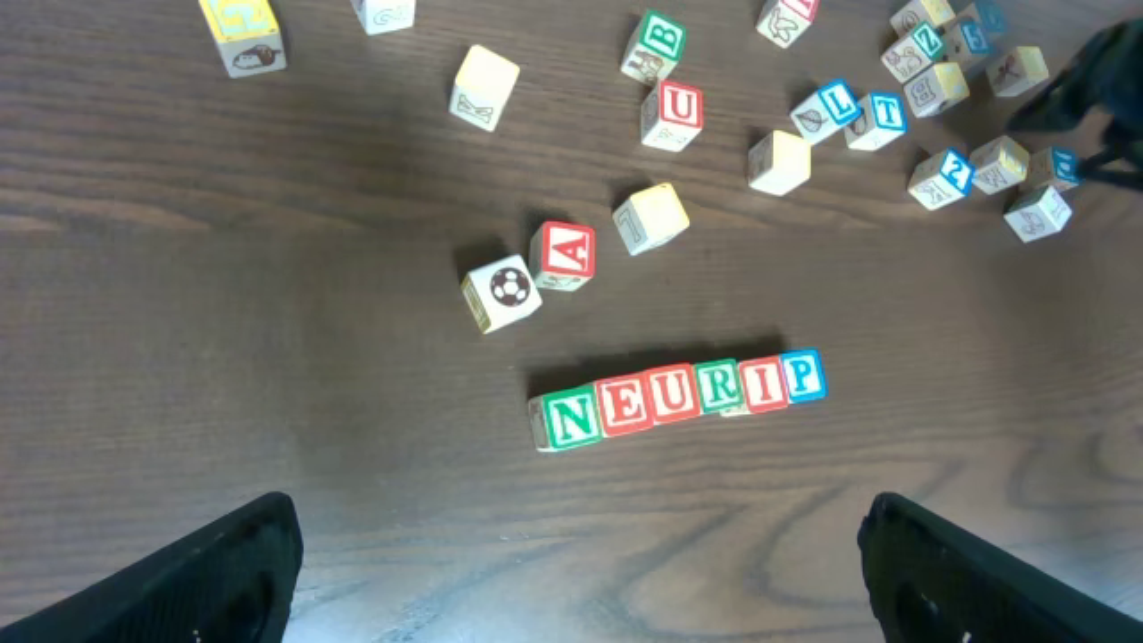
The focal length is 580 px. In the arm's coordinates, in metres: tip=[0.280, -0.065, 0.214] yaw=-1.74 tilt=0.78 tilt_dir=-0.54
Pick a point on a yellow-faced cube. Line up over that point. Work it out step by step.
Yellow-faced cube: at (779, 154)
Going straight down, the gripper lands at: (428, 490)
Gap right in the image ≈ 0.210 m
Gap up in the image ≈ 0.215 m
Image right, in the arm's axes = (cos(yaw), sin(yaw)) = (cos(-1.74), sin(-1.74)) = (-0.168, -0.986)
Image up, in the arm's axes = (-sin(yaw), cos(yaw)) = (0.986, -0.168)
Move = gap right × image right + gap up × image up = 0.210 × (-0.168, -0.986) + 0.215 × (0.986, -0.168) = (0.177, -0.243) m
Target = tip + move = (0.280, -0.065) + (0.177, -0.243) = (0.457, -0.308) m
Distance to move = √(0.177² + (-0.243)²) = 0.301 m
Lined up before moving (within 0.02 m)? 0.301 ≥ 0.02, so no
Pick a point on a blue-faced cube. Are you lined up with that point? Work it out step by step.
Blue-faced cube: at (883, 124)
Going straight down, the gripper lands at: (428, 490)
Gap right in the image ≈ 0.306 m
Gap up in the image ≈ 0.260 m
Image right, in the arm's axes = (cos(yaw), sin(yaw)) = (cos(-1.74), sin(-1.74)) = (-0.168, -0.986)
Image up, in the arm's axes = (-sin(yaw), cos(yaw)) = (0.986, -0.168)
Move = gap right × image right + gap up × image up = 0.306 × (-0.168, -0.986) + 0.260 × (0.986, -0.168) = (0.205, -0.345) m
Target = tip + move = (0.280, -0.065) + (0.205, -0.345) = (0.485, -0.410) m
Distance to move = √(0.205² + (-0.345)²) = 0.401 m
Lined up (within 0.02 m)? 0.401 ≥ 0.02, so no
